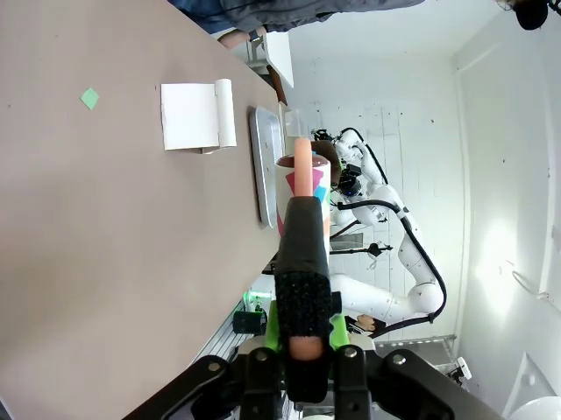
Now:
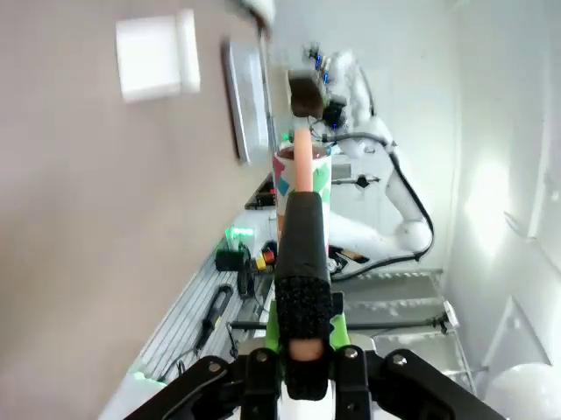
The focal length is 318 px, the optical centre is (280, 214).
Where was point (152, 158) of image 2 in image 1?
[187, 210]
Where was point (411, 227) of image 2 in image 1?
[424, 289]
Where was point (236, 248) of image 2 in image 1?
[253, 311]
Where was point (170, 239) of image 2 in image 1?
[199, 289]
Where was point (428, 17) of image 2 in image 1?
[434, 84]
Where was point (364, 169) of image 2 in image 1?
[376, 238]
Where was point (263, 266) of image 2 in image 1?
hidden
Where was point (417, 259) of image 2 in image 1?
[431, 321]
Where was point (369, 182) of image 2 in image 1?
[381, 250]
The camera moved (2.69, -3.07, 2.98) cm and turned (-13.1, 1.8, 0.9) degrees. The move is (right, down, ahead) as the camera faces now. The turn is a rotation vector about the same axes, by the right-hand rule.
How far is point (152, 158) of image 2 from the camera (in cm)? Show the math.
Same point in image 1: (187, 210)
Lens distortion: too large to triangulate
Estimated depth: about 44.2 cm
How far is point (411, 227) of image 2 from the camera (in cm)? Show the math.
Same point in image 1: (424, 289)
Lens distortion: too large to triangulate
Estimated depth: about 102.5 cm
